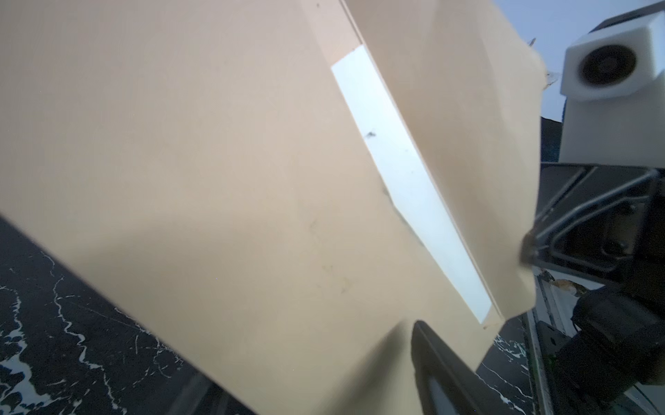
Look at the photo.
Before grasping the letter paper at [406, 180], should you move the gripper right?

Yes

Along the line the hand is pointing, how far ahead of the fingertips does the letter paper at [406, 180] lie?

0.9 in

